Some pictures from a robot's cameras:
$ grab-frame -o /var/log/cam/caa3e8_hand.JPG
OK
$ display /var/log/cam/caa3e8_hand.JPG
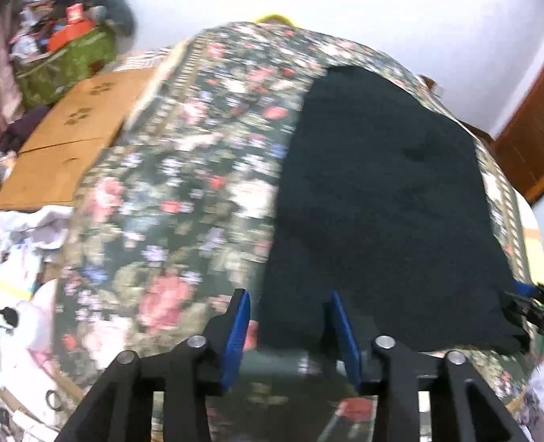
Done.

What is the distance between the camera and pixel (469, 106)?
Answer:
140.6 centimeters
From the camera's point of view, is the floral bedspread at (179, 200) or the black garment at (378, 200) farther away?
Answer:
the floral bedspread
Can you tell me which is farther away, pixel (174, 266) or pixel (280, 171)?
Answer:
pixel (280, 171)
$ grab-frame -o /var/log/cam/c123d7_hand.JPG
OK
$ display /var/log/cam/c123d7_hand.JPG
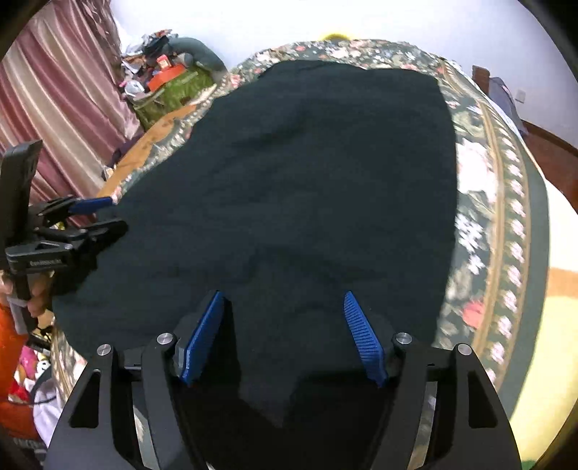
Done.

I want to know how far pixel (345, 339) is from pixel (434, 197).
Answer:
11.2 centimeters
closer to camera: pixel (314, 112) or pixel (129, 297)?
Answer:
pixel (129, 297)
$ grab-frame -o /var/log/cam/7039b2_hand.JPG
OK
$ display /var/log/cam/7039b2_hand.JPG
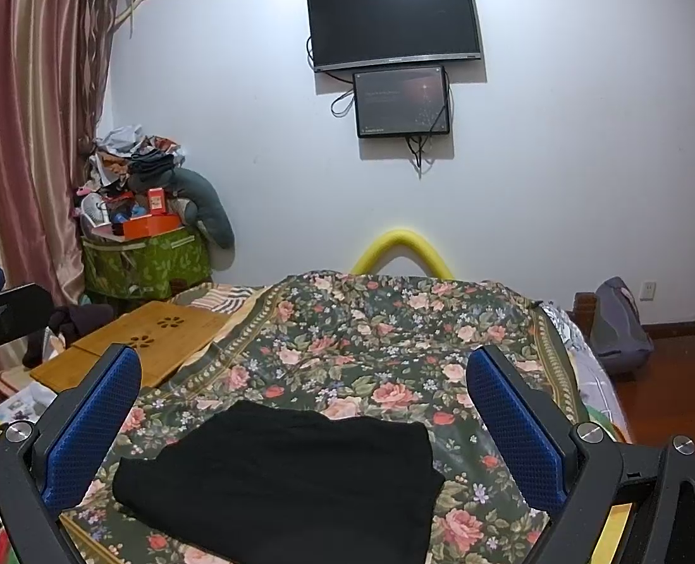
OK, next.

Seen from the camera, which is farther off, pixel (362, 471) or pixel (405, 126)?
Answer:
pixel (405, 126)
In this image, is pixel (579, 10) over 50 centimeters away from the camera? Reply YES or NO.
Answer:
YES
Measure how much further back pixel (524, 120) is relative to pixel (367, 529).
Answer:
112.8 centimeters
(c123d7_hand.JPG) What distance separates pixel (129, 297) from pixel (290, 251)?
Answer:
12.2 centimeters
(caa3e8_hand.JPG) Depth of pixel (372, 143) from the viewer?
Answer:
25.5 centimeters
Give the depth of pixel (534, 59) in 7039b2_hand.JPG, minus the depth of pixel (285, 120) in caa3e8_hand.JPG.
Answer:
103.3 centimeters
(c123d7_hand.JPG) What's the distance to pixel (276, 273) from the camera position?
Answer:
12.3 centimeters
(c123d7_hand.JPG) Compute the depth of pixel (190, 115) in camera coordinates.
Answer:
52.9 centimeters
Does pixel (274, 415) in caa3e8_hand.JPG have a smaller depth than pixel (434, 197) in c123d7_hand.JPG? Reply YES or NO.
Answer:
YES
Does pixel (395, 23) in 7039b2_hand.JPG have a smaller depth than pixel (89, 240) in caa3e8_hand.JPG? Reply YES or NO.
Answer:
NO
